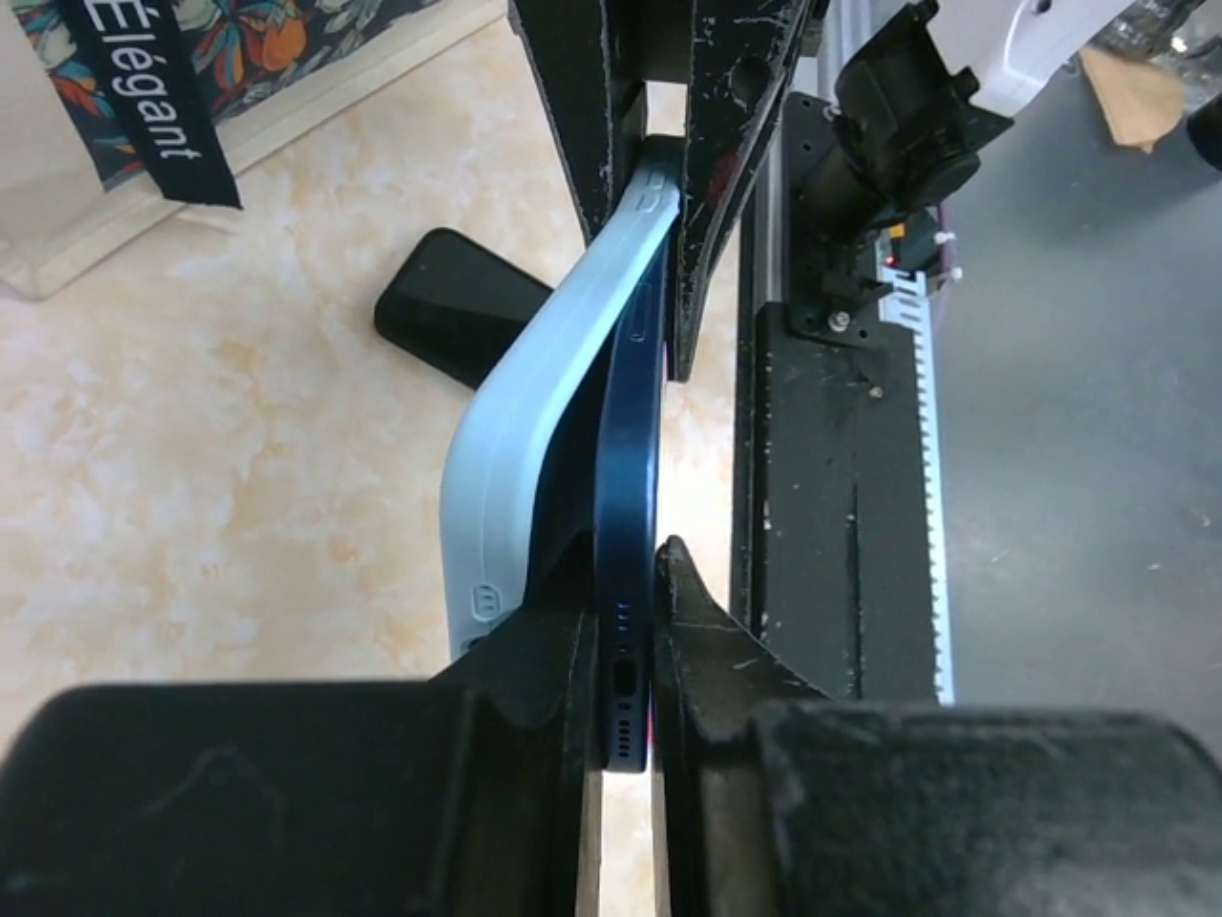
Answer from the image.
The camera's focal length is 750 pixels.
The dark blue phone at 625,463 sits 94 mm from the camera.
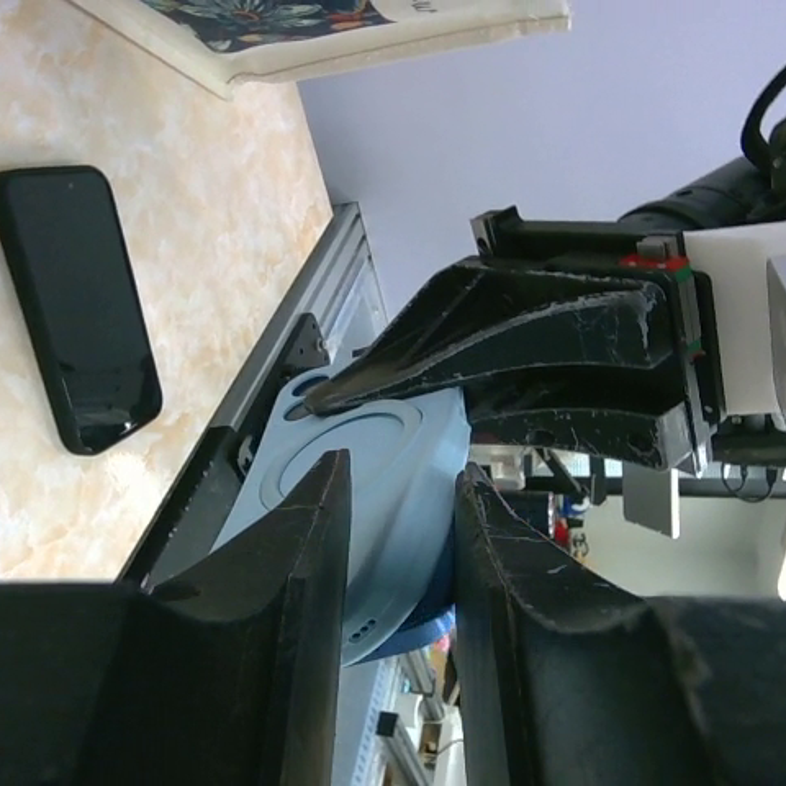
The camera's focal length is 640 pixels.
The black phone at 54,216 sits 326 mm from the camera.
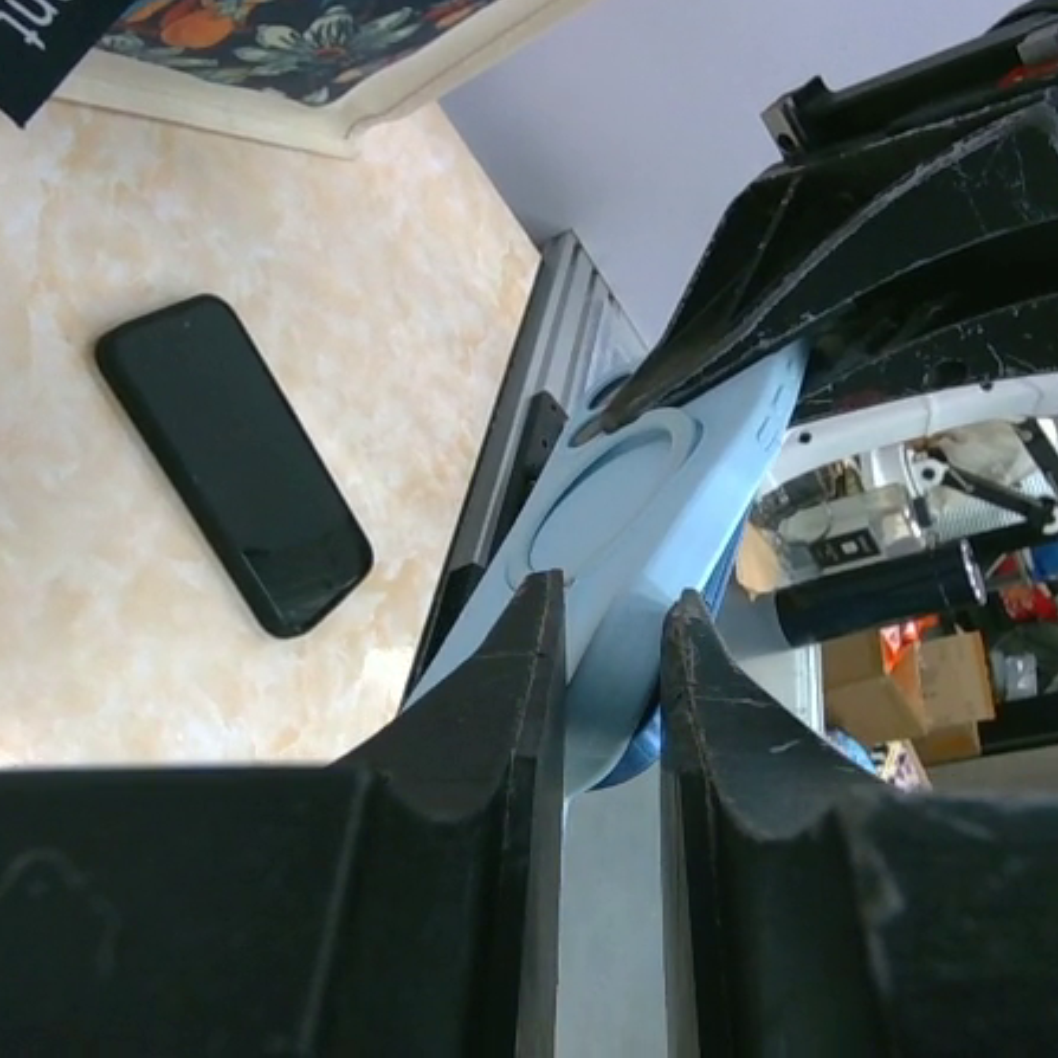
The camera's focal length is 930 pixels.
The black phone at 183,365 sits 393 mm from the camera.
